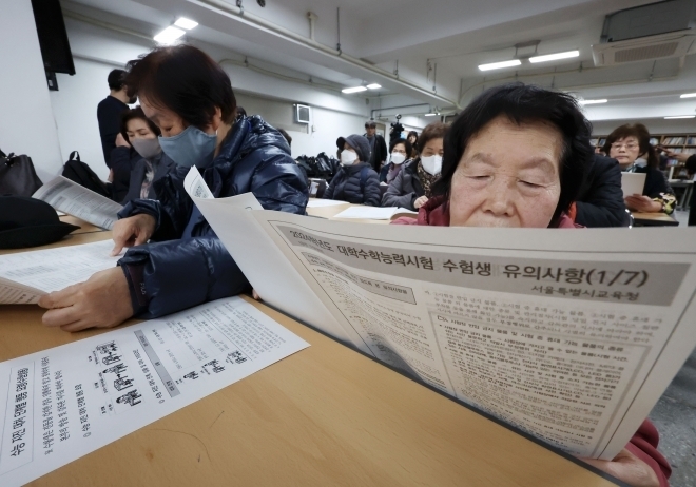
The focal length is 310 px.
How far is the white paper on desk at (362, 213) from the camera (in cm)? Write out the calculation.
Edge pixels: (334, 217), (397, 208)
Real span ≈ 32.6 cm
Apparent span = √((397 − 334)² + (217 − 208)²) = 64 px
Distance from the camera = focal length × real span ÷ apparent span = 310 × 32.6 ÷ 64 = 157.9 cm
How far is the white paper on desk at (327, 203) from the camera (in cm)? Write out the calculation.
Edge pixels: (307, 202), (348, 202)
Real span ≈ 27.6 cm
Apparent span = 348 − 307 = 41 px
Distance from the camera = focal length × real span ÷ apparent span = 310 × 27.6 ÷ 41 = 208.7 cm
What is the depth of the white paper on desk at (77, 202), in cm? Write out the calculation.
Edge pixels: (43, 184), (116, 220)
Real span ≈ 31.7 cm
Apparent span = √((116 − 43)² + (220 − 184)²) = 81 px
Distance from the camera = focal length × real span ÷ apparent span = 310 × 31.7 ÷ 81 = 121.3 cm
